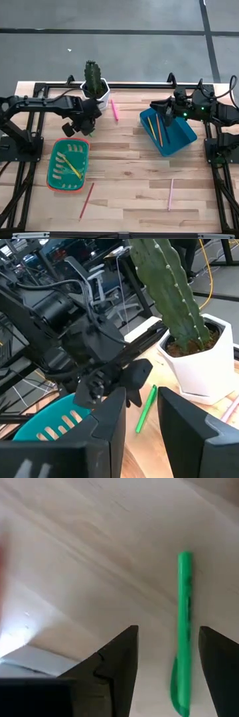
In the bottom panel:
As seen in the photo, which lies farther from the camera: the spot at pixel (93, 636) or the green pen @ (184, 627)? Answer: The spot at pixel (93, 636).
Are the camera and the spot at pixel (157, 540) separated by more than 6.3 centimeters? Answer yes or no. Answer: Yes.
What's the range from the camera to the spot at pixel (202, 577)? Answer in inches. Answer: ~5.5 inches.
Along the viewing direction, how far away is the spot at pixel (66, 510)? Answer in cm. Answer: ~15.9 centimeters.
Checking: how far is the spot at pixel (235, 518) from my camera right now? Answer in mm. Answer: ~122 millimeters.
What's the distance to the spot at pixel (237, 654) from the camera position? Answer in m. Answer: ~0.068 meters.
